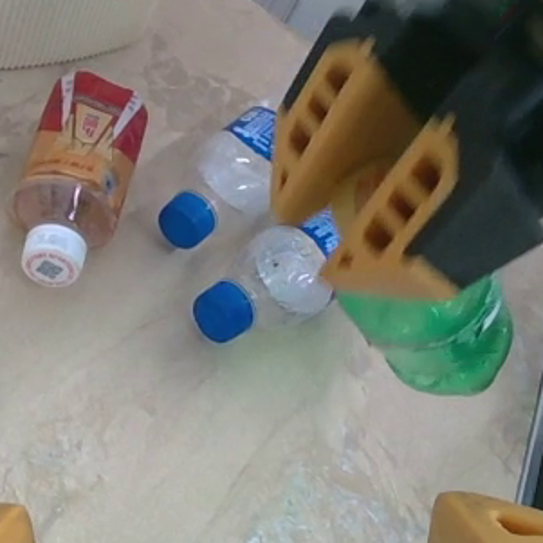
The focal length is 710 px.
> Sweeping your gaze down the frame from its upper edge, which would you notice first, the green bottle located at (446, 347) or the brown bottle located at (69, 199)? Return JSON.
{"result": "the brown bottle"}
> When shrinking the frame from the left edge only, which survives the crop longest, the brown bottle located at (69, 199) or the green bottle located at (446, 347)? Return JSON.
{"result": "the green bottle"}
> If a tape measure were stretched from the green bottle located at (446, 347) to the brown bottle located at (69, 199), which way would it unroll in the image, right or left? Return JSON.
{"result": "left"}
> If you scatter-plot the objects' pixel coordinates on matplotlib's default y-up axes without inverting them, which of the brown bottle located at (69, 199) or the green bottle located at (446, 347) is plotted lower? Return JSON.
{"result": "the brown bottle"}
